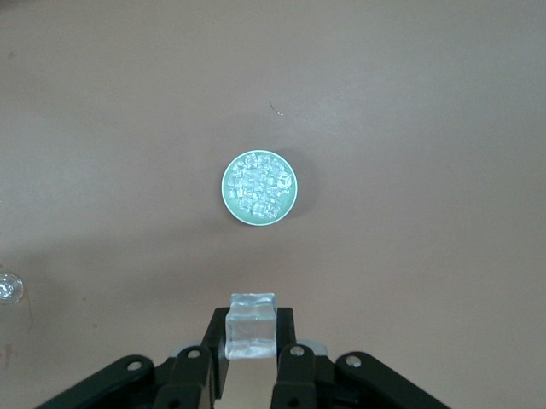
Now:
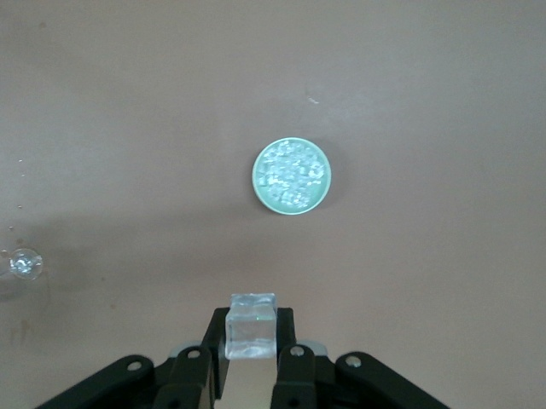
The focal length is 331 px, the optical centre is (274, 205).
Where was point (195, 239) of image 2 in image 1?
[172, 255]
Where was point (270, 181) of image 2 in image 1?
[239, 194]
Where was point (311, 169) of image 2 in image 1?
[279, 180]
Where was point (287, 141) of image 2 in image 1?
[253, 153]
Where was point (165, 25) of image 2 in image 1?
[130, 48]
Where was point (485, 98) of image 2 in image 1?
[445, 100]
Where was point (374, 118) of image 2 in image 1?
[339, 126]
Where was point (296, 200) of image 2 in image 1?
[266, 211]
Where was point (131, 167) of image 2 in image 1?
[105, 187]
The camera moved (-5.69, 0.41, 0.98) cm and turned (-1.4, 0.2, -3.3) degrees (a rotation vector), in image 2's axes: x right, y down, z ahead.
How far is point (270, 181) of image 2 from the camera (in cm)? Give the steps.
In image 1: (239, 194)
Lens distortion: small
With the camera's turn undone = (239, 194) rotated by (1.4, -0.2, 3.3) degrees = (239, 184)
Parallax in x = 239 − 270 = -31 px
Pixels from centre = 239 − 274 = -35 px
Depth = (focal length × move right − pixels from centre × move ahead) ÷ parallax = (331 × (-5.69) − (-35) × 0.98) ÷ (-31) = (-1883.39 − (-34.3)) ÷ (-31) = -1849.09 ÷ (-31) = 59.6 cm
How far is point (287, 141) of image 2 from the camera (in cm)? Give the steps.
In image 1: (253, 153)
Lens distortion: small
With the camera's turn undone = (253, 153) rotated by (1.4, -0.2, 3.3) degrees = (255, 144)
Parallax in x = 255 − 287 = -32 px
Pixels from centre = 255 − 274 = -19 px
Depth = (focal length × move right − pixels from centre × move ahead) ÷ parallax = (331 × (-5.69) − (-19) × 0.98) ÷ (-32) = (-1883.39 − (-18.62)) ÷ (-32) = -1864.77 ÷ (-32) = 58.3 cm
